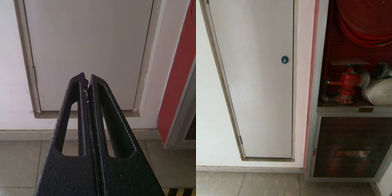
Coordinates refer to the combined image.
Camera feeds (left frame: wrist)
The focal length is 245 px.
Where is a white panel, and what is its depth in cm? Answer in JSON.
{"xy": [88, 30], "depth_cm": 103.5}
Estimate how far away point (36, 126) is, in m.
1.399
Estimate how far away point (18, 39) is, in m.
1.040
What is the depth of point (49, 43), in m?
1.080
